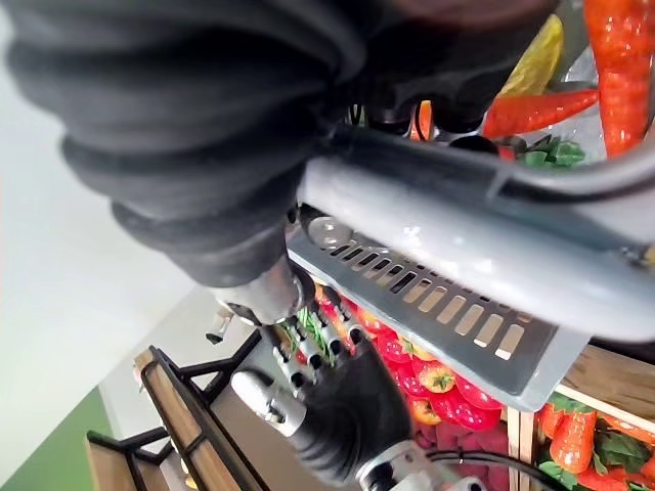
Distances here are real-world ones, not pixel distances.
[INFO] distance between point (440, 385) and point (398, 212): 509 millimetres
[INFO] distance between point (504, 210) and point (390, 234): 25 millimetres
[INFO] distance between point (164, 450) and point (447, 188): 1238 millimetres
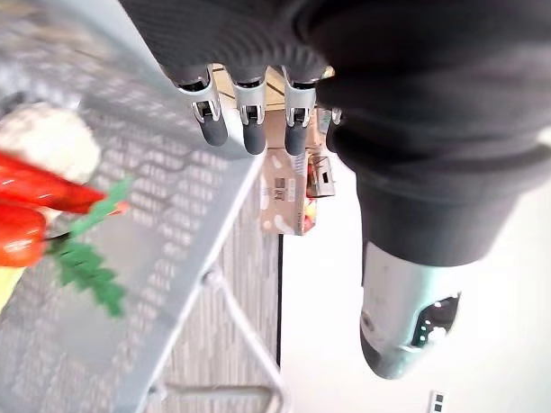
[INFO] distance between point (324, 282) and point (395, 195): 1895 millimetres
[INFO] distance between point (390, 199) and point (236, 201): 186 millimetres
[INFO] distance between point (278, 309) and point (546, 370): 1626 millimetres
